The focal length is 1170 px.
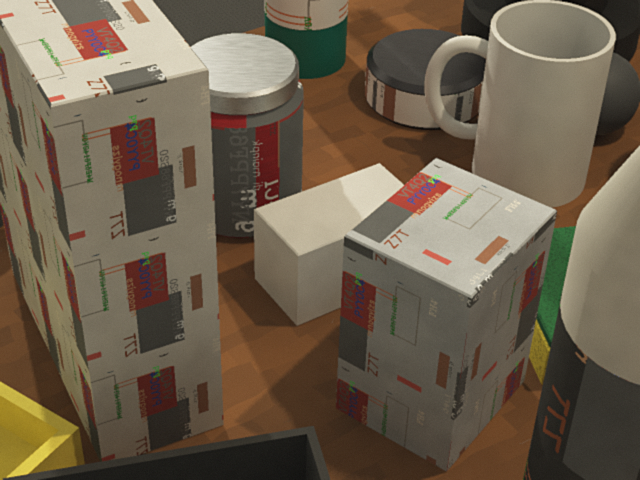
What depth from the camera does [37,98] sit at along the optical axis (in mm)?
455

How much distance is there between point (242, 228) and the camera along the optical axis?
0.694m

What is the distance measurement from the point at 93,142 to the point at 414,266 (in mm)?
150

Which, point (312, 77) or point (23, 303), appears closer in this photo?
point (23, 303)

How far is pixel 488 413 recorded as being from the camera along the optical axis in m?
0.590

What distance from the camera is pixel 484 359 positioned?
1.798 ft

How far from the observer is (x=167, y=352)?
54.2 cm

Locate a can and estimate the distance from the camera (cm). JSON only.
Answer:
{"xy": [405, 79], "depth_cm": 78.4}

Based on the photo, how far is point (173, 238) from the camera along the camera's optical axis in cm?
50.2

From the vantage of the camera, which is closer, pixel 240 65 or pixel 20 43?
pixel 20 43

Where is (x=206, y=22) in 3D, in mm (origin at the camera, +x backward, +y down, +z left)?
(-2371, -440, 230)

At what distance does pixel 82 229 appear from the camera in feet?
1.563

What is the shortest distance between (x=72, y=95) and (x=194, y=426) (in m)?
0.206

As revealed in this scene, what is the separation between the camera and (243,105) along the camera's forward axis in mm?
643

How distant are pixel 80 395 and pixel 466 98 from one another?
1.151ft

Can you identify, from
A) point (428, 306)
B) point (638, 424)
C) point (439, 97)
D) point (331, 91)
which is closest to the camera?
point (638, 424)

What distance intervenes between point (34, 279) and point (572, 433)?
0.961 ft

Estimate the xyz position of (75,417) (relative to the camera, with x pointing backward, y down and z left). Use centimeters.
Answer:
(-59.4, 9.0, 12.4)
